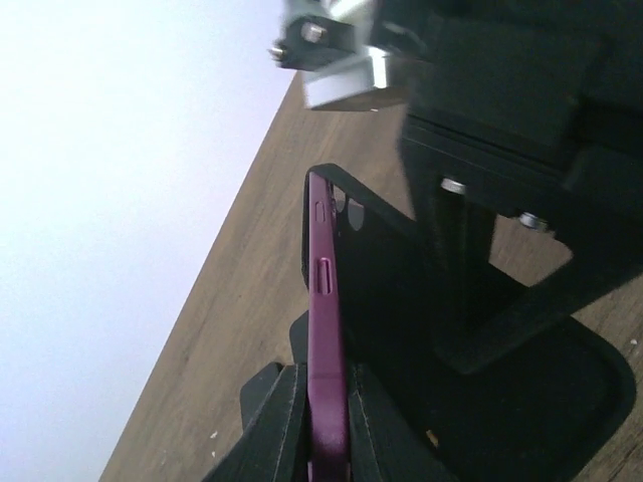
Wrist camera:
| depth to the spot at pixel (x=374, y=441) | 6.1 cm. |
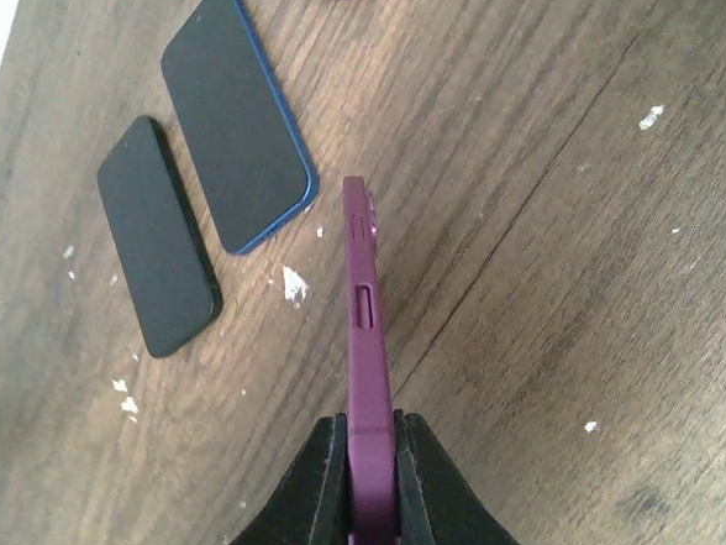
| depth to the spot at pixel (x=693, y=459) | 15.0 cm. |
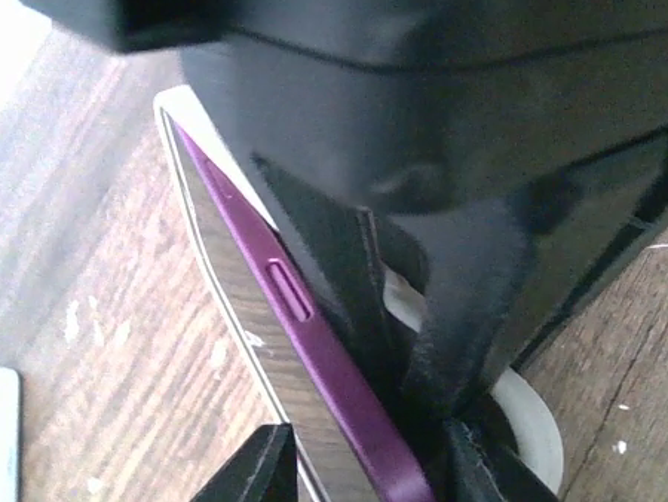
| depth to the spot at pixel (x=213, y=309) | 23.4 cm. |
